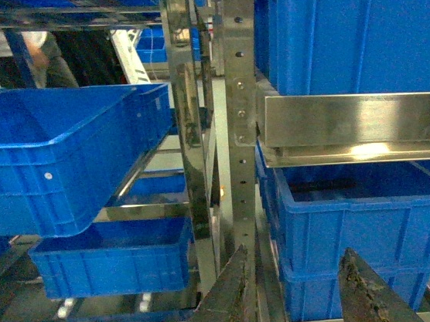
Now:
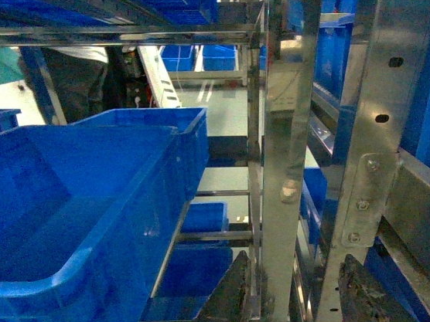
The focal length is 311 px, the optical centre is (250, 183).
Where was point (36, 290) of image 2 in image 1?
[41, 145]
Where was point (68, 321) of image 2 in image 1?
[58, 172]
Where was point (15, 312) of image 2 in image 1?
[29, 160]
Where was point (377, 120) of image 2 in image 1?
[238, 58]
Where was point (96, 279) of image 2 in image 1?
[74, 155]
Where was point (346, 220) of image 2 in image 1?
[234, 128]
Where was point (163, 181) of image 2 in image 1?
[123, 121]
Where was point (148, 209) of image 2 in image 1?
[110, 134]
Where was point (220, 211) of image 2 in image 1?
hidden
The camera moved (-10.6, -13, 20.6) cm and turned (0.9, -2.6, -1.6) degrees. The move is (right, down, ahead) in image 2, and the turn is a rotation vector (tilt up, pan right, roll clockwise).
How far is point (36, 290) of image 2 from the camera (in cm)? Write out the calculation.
In image 1: (41, 145)
Lens distortion: small
Corrected for the turn = (41, 145) rotated by (-0.9, 2.6, 1.6) degrees = (62, 146)
Shift in y = 146 - 290 = -144 px
Pixels from centre = 146 - 183 = -37 px
Depth = (focal length * move down - pixels from centre * move ahead) / shift = (311 * (-13) - (-37) * 20.6) / (-144) = (-4043 - (-762.2)) / (-144) = -3280.8 / (-144) = 22.8 cm
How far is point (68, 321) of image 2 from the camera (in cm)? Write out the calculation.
In image 1: (58, 172)
Lens distortion: small
Corrected for the turn = (58, 172) rotated by (-0.9, 2.6, 1.6) degrees = (77, 172)
Shift in y = 172 - 321 = -149 px
Pixels from centre = 172 - 183 = -11 px
Depth = (focal length * move down - pixels from centre * move ahead) / shift = (311 * (-13) - (-11) * 20.6) / (-149) = (-4043 - (-226.6)) / (-149) = -3816.4 / (-149) = 25.6 cm
